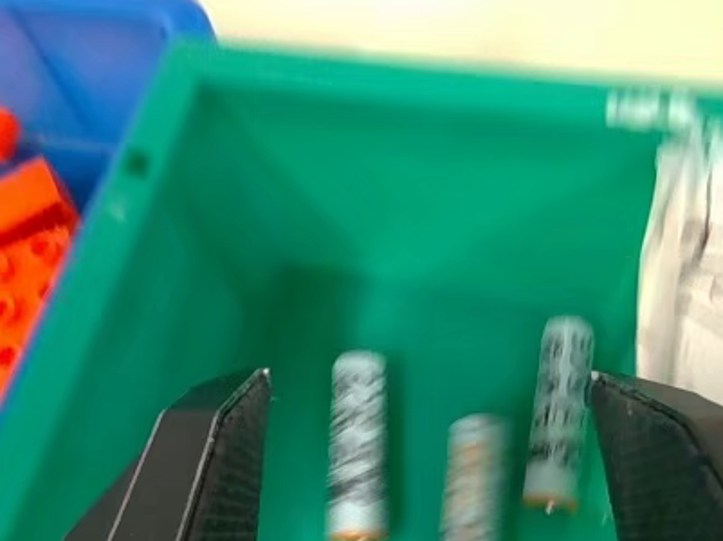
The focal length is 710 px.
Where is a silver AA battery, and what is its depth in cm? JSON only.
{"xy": [567, 345], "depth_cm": 19.1}
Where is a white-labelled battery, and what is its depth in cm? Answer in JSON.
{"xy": [357, 484], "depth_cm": 18.8}
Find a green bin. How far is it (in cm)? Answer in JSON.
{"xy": [302, 210], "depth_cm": 20.2}
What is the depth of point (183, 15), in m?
0.198
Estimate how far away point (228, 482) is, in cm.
7.4
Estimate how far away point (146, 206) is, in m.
0.157
